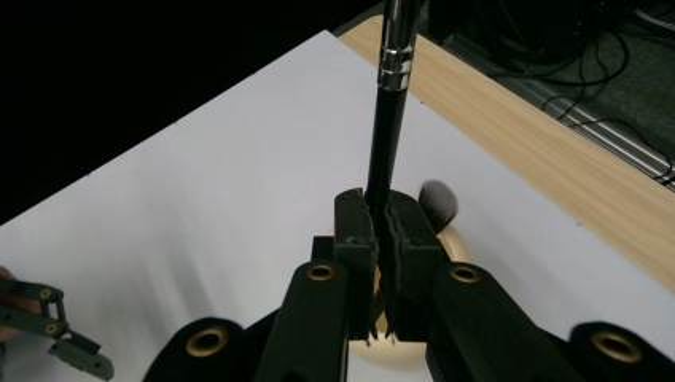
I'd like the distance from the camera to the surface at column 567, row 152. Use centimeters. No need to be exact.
approx. 36 cm
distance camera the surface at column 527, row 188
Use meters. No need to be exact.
approx. 0.33 m
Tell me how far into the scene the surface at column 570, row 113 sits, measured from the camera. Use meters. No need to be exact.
approx. 1.25 m
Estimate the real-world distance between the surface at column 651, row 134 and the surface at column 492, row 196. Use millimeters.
approx. 1246 mm
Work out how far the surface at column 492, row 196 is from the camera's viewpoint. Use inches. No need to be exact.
approx. 13 in
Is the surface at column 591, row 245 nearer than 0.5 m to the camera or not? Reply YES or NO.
YES
